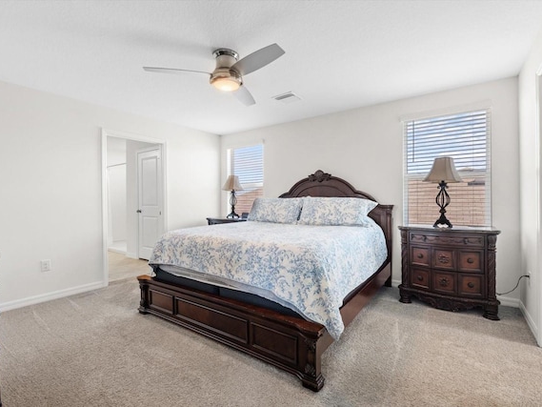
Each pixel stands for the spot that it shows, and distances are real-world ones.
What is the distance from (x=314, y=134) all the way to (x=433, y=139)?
1680 millimetres

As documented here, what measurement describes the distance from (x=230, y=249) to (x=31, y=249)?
266 cm

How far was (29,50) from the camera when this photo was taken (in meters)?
2.53

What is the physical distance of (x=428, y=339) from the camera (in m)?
2.22

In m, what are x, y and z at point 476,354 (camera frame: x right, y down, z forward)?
(1.54, 1.12, 2.00)

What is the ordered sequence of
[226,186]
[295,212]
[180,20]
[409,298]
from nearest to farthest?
[180,20], [409,298], [295,212], [226,186]

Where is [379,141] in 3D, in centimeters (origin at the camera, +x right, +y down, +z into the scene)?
(149, -85, 373)

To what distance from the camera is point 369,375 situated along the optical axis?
71.5 inches

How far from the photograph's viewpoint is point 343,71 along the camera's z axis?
281 cm

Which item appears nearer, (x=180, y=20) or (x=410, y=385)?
(x=410, y=385)

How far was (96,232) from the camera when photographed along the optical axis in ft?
12.8

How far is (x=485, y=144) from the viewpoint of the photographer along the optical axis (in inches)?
120

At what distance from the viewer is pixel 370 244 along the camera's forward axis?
9.54ft

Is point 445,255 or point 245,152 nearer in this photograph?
point 445,255

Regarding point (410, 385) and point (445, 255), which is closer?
point (410, 385)

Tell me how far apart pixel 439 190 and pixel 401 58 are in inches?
65.2

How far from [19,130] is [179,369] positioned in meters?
3.24

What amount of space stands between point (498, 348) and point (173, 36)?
140 inches

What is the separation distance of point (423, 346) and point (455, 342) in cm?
29

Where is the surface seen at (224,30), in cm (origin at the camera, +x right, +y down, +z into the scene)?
(-36, -135, 218)

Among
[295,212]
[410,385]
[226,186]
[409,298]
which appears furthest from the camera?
[226,186]

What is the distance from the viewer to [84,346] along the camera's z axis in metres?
2.30

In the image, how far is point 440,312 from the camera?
109 inches
